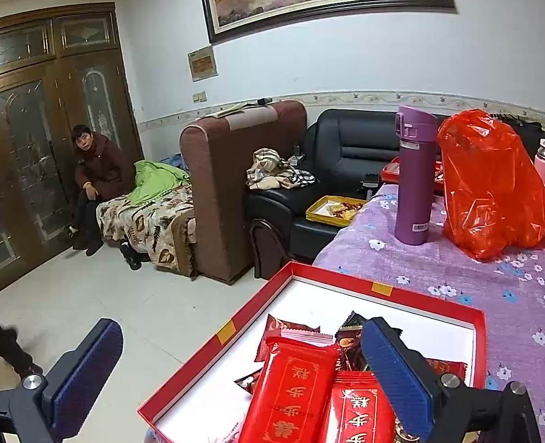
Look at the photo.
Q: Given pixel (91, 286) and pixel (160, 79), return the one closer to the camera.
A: Should be pixel (91, 286).
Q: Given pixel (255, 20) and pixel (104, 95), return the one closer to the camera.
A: Should be pixel (255, 20).
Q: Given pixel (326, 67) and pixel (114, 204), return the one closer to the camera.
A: Should be pixel (326, 67).
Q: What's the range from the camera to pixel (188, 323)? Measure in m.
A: That's 1.36 metres.
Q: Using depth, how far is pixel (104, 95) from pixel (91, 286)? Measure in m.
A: Estimated: 2.12 metres.
